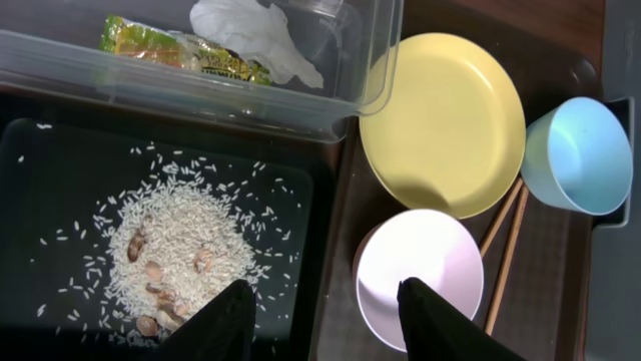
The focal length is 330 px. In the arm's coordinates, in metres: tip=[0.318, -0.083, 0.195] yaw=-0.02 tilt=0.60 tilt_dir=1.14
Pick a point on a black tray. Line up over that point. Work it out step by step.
Black tray: at (78, 166)
Spot straight below the gripper: (262, 237)
Error right in the image ≈ -0.147 m
Error up in the image ≈ 0.057 m
Image right, in the arm's axes = (cos(yaw), sin(yaw)) = (cos(-0.02), sin(-0.02)) = (1.000, -0.020)
Image up, in the arm's axes = (-sin(yaw), cos(yaw)) = (0.020, 1.000)
Move = error right × image right + error up × image up = -0.147 × (1.000, -0.020) + 0.057 × (0.020, 1.000) = (-0.146, 0.060) m
Target = tip + move = (0.318, -0.083) + (-0.146, 0.060) = (0.172, -0.023) m
Distance to move = √((-0.146)² + 0.060²) = 0.158 m
Lined up before moving (within 0.02 m)? 0.158 ≥ 0.02, so no
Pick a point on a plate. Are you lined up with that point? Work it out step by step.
Plate: at (444, 138)
Spot straight below the gripper: (262, 237)
Error right in the image ≈ 0.182 m
Error up in the image ≈ 0.098 m
Image right, in the arm's axes = (cos(yaw), sin(yaw)) = (cos(-0.02), sin(-0.02)) = (1.000, -0.020)
Image up, in the arm's axes = (-sin(yaw), cos(yaw)) = (0.020, 1.000)
Move = error right × image right + error up × image up = 0.182 × (1.000, -0.020) + 0.098 × (0.020, 1.000) = (0.184, 0.094) m
Target = tip + move = (0.318, -0.083) + (0.184, 0.094) = (0.502, 0.011) m
Distance to move = √(0.184² + 0.094²) = 0.207 m
Lined up (within 0.02 m)? 0.207 ≥ 0.02, so no
